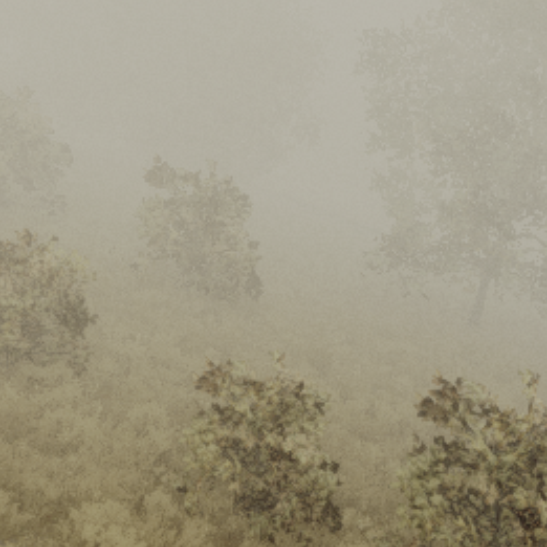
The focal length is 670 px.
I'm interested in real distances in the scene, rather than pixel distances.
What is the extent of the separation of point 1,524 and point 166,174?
1132cm

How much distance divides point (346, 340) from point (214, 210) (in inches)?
211

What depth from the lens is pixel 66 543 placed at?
7.20 m

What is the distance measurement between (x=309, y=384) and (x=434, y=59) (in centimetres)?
2147

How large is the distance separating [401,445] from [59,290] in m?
6.36

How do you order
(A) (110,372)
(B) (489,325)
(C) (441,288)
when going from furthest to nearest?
(C) (441,288) > (B) (489,325) > (A) (110,372)

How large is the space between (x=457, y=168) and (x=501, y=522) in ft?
59.3

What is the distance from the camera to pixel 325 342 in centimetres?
1729

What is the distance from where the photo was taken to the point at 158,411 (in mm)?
10496

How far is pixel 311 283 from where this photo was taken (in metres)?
23.6

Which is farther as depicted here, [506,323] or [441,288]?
[441,288]

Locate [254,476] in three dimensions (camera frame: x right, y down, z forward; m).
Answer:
(-0.14, 2.39, 8.29)

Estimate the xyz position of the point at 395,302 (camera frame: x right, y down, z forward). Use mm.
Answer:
(4986, 1160, 26620)

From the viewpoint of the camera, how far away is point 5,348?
37.6 ft

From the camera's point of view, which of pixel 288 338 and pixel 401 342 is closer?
pixel 288 338

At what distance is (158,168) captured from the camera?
17698 mm

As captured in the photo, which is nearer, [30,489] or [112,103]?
[30,489]

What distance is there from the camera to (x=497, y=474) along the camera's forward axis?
22.1 ft

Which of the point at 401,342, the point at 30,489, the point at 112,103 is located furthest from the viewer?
the point at 112,103

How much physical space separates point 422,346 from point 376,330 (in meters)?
1.48
